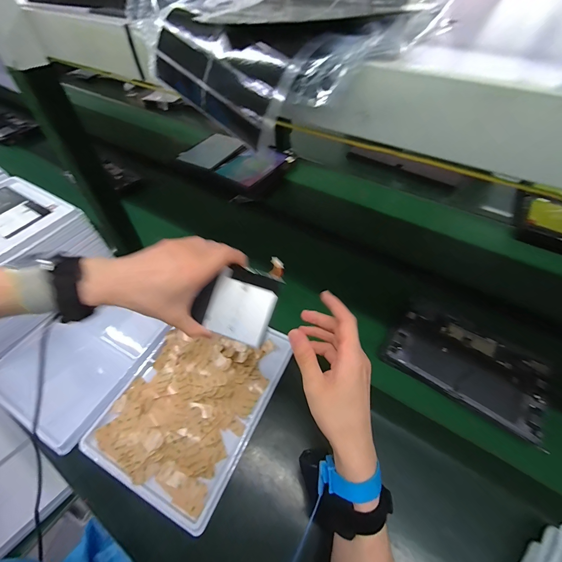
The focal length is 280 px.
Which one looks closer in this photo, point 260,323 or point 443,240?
point 260,323

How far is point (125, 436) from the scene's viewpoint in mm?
462

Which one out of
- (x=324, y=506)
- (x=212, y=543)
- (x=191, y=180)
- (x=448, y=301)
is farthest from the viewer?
(x=191, y=180)

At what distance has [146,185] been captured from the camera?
36.40 inches

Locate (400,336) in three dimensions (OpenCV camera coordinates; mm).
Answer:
(236, 109, 551)

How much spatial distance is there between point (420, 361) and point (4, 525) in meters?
0.881

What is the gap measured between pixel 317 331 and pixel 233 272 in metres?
0.131

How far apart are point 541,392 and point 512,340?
10.7 centimetres

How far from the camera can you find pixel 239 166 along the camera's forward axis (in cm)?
94.5

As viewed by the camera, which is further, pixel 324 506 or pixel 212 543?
pixel 212 543

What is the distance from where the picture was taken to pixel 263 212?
2.800 ft

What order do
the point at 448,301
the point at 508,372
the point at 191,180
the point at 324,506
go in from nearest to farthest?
the point at 324,506 < the point at 508,372 < the point at 448,301 < the point at 191,180

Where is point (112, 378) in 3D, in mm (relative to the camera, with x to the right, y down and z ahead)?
(-311, 180, 516)

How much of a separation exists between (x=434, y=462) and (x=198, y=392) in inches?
15.40

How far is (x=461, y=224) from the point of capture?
2.891 feet

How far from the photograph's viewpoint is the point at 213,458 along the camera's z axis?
43.8 centimetres

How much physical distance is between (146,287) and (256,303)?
0.421 feet

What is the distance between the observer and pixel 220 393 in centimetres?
47.2

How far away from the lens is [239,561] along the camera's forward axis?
380mm

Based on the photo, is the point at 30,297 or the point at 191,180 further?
the point at 191,180

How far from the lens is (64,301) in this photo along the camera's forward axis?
0.272 meters

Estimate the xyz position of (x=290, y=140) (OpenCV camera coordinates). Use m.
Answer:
(0.035, -0.528, 1.047)

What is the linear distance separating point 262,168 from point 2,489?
1043 millimetres
